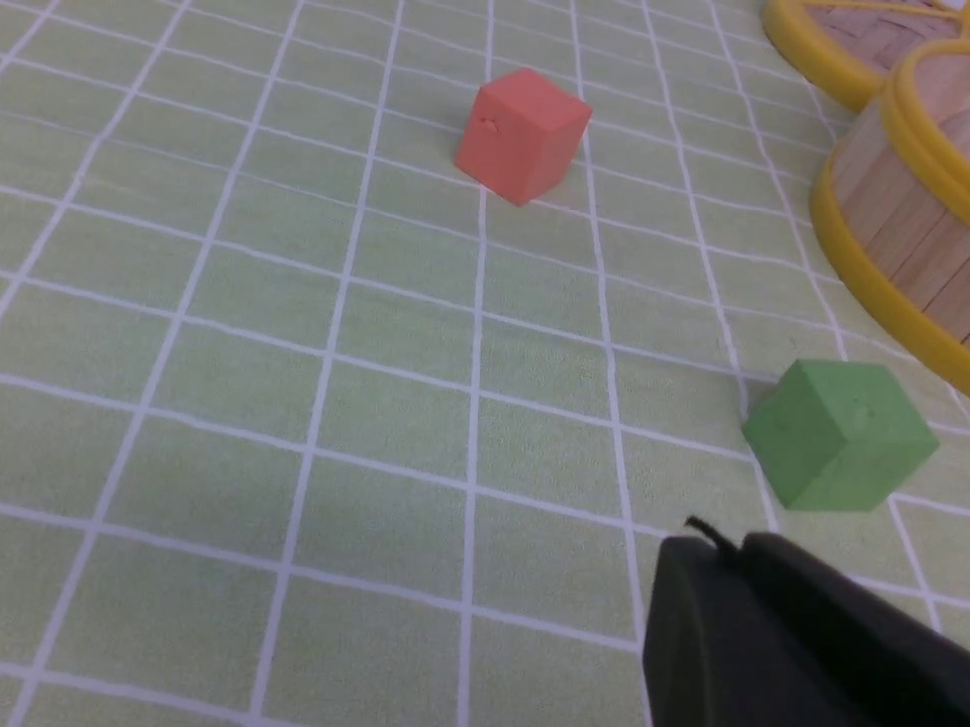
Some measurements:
**Question:** Estimate depth: the green cube. I need it in inches.
**Answer:** The camera is 10.5 inches from the green cube.

**Question:** Give me the width of the green cube, please. I need it in inches.
**Answer:** That'd be about 2.0 inches.

